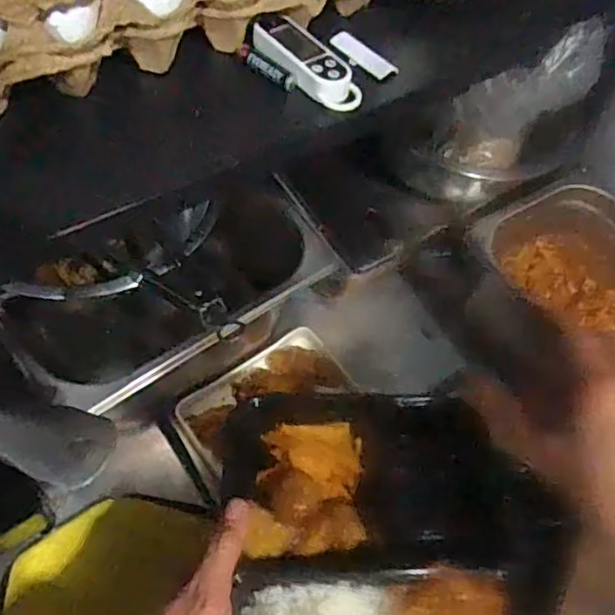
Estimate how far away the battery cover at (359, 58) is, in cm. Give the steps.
Edges: (333, 36), (390, 76)
Real size: about 4.4 cm
Size in the image = sqrt((390 - 333)^2 + (76 - 36)^2) = 70 px
Focal length: about 610 px
Distance from the camera = focal length * real size / size in the image = 610 * 4.4 / 70 = 38.3 cm
